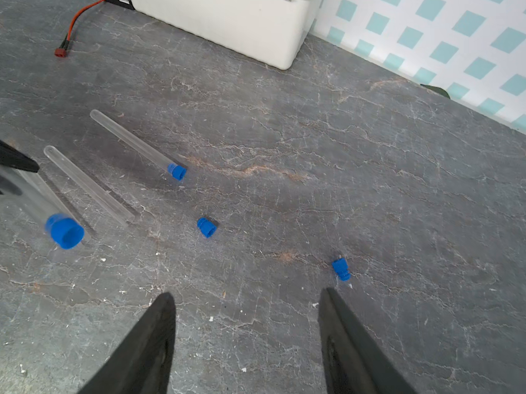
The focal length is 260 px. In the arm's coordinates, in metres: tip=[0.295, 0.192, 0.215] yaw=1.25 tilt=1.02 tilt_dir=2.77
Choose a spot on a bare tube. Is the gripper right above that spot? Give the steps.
Bare tube: pixel (88, 181)
Where the gripper would land: (228, 328)
Gap right in the picture: about -0.181 m
Gap up in the picture: about 0.145 m
Picture right, in the arm's axes = (cos(yaw), sin(yaw)) = (cos(1.25), sin(1.25)) = (0.315, 0.949)
Picture up, in the arm's axes = (-sin(yaw), cos(yaw)) = (-0.949, 0.315)
Move = gap right * picture right + gap up * picture up = -0.181 * (0.315, 0.949) + 0.145 * (-0.949, 0.315) = (-0.195, -0.126) m
Target = tip + move = (0.295, 0.192) + (-0.195, -0.126) = (0.100, 0.066) m
Length of the move = sqrt((-0.195)^2 + (-0.126)^2) = 0.232 m
Lined up (within 0.02 m)? 0.232 >= 0.02, so no
